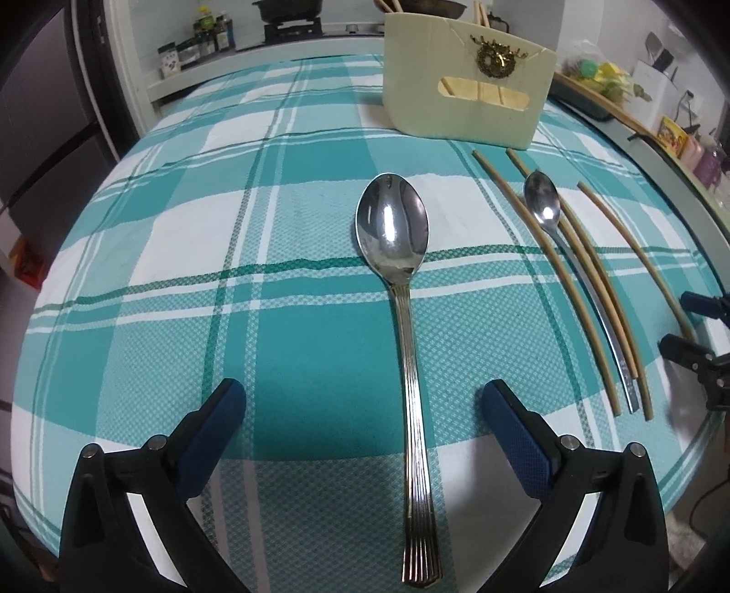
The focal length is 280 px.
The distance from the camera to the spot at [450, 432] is 9.9 centimeters.
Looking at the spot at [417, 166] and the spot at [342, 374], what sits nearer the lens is the spot at [342, 374].
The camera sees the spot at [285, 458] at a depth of 9.4 centimeters.
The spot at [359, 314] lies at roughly 12.8 centimeters from the camera.
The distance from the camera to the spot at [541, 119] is 30.6 centimeters.
